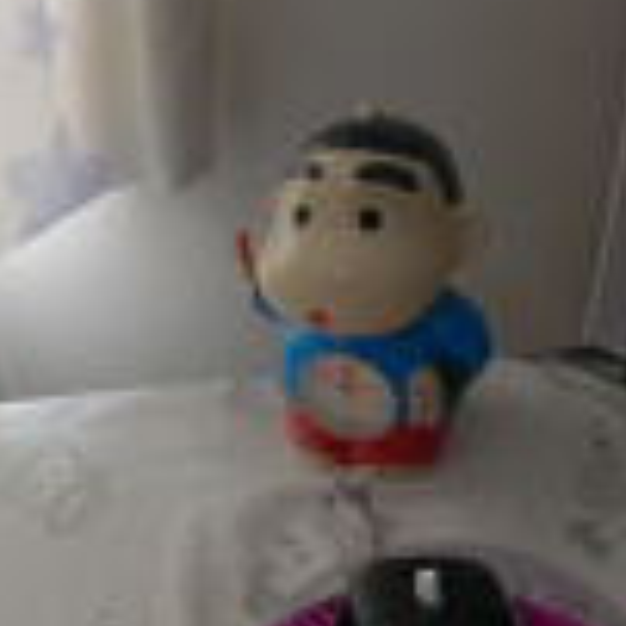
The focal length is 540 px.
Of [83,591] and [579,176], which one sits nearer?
[83,591]

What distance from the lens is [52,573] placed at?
29.5cm

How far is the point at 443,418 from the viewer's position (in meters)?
0.317

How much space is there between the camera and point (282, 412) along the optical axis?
41.5cm

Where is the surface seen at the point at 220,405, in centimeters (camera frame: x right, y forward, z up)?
(-7.6, 42.7, -7.1)

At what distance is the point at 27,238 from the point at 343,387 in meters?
0.405

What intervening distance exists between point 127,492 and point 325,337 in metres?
0.183

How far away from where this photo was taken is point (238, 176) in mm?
616

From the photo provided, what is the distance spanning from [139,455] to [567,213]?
0.539 meters

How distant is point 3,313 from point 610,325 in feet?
2.728

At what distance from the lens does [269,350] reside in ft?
2.359

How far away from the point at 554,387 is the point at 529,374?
0.025m

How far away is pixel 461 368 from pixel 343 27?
1.362 feet

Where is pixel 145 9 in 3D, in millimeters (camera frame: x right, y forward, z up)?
(-174, 435, 290)

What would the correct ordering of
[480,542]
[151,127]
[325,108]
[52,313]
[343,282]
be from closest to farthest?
[343,282]
[480,542]
[151,127]
[325,108]
[52,313]

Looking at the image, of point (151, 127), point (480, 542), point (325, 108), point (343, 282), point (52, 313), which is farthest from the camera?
point (52, 313)

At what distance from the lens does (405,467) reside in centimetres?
34.3

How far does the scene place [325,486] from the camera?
0.343 metres

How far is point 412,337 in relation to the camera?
0.303 m

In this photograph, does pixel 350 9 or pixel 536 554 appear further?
pixel 350 9

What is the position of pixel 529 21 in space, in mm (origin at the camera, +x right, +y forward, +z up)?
(215, 505, 335)

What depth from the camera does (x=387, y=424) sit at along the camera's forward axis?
12.64 inches

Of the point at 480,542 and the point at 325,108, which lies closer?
the point at 480,542
